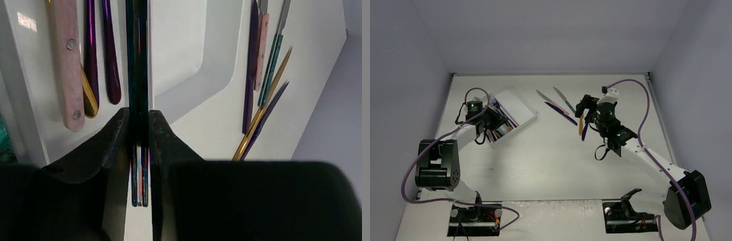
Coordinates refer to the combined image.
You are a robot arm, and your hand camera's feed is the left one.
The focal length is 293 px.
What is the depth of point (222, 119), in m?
0.377
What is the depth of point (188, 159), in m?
0.081
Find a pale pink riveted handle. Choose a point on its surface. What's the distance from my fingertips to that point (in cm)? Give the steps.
Where the fingertips would meet: at (141, 114), depth ≈ 14.9 cm
Pale pink riveted handle: at (65, 25), depth ≈ 15.4 cm
Ahead = object depth - fingertip depth = 15.4 - 14.9 = 0.5 cm
Right of the fingertips ≈ -4.0 cm
Down from the fingertips ≈ -4.7 cm
Straight-line distance = √(ahead² + right² + down²) = √(0.5² + (-4.0)² + (-4.7)²) = 6.2 cm
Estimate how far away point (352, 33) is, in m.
0.798
